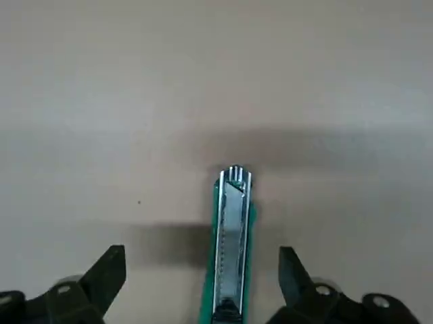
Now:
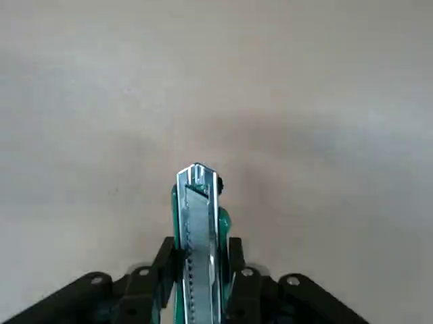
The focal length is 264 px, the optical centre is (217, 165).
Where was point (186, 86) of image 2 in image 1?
[206, 56]
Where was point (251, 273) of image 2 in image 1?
on the gripper
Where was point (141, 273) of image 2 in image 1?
on the gripper
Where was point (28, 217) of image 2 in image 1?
[39, 260]
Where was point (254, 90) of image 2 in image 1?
[290, 44]
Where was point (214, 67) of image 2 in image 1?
[237, 26]
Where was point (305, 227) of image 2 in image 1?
[390, 204]
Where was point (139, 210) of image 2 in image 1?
[175, 224]
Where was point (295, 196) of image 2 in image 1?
[369, 165]
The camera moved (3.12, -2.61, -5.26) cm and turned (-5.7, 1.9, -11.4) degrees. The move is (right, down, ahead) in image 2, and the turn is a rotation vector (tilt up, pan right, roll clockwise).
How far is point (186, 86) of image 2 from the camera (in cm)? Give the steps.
Match in image 1: (206, 56)
Lens distortion: small
With the camera's turn undone = (206, 56) rotated by (5.7, -1.9, 11.4) degrees = (222, 23)
Parallax in y = 23 - 86 = -63 px
Pixels from centre = 23 - 165 = -142 px
Depth = (focal length * move down - pixels from centre * move ahead) / parallax = (264 * (-2.61) - (-142) * (-5.26)) / (-63) = (-689.04 - 746.92) / (-63) = -1435.96 / (-63) = 22.8 cm
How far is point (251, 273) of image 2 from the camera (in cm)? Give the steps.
Match in image 1: it moves with the camera, so can't triangulate
Depth by eye ~ 10.6 cm
